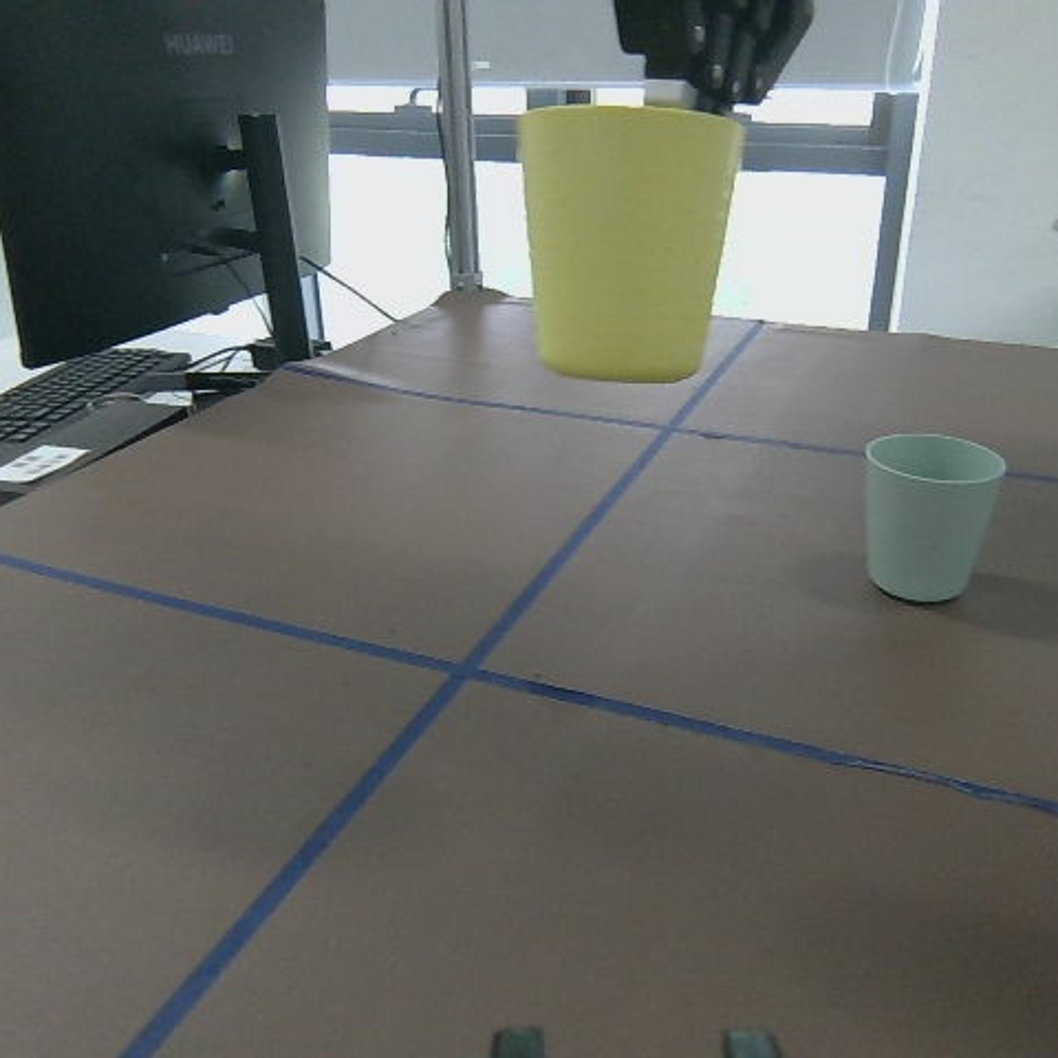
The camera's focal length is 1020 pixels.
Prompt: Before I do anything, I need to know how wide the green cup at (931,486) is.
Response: around 6.9 cm

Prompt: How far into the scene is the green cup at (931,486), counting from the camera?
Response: around 57.8 cm

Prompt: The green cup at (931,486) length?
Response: around 10.2 cm

